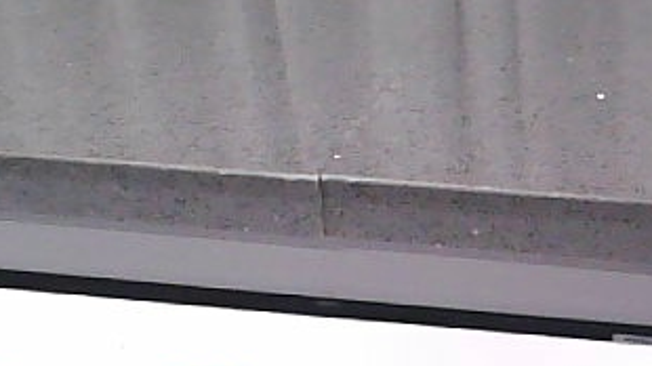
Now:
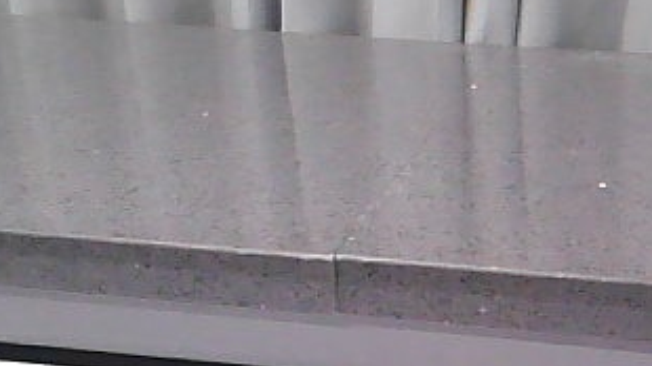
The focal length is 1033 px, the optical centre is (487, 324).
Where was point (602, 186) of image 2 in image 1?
[601, 97]
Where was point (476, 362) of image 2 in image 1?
[470, 285]
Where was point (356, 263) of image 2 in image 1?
[343, 184]
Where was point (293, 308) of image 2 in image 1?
[279, 230]
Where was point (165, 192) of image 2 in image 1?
[142, 108]
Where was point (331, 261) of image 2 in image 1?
[316, 182]
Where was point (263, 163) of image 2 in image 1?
[246, 75]
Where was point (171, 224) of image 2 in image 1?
[149, 142]
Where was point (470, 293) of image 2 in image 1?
[462, 214]
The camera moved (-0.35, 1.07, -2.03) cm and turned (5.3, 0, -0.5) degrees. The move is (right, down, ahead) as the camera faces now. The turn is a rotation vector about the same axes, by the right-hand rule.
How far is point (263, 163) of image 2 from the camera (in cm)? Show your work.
Same point in image 1: (246, 75)
Lens distortion: small
Without the rotation = (246, 75) rotated by (-5.3, 0, 0.5) degrees = (252, 172)
Shift in x = 252 − 263 = -11 px
Pixels from centre = 252 − 487 = -235 px
Depth = (focal length × move right − pixels from centre × move ahead) ÷ shift = (1033 × (-0.35) − (-235) × (-2.03)) ÷ (-11) = (-361.55 − 477.05) ÷ (-11) = -838.6 ÷ (-11) = 76.2 cm
